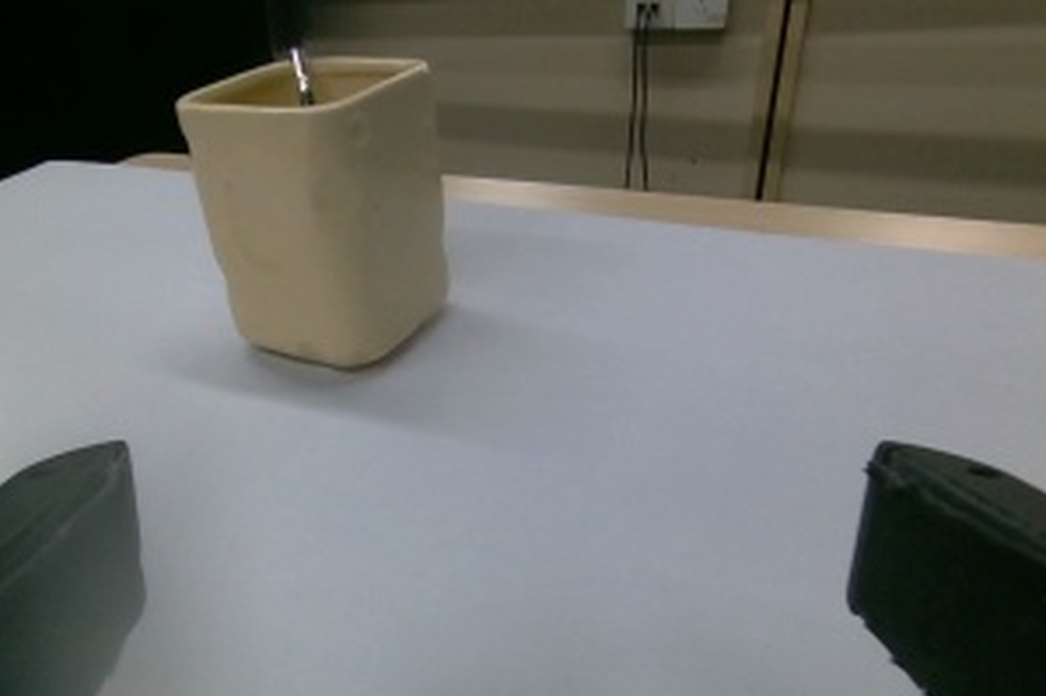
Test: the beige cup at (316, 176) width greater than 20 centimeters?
Nope.

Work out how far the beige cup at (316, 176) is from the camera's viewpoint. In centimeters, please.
Approx. 26.8 centimeters.

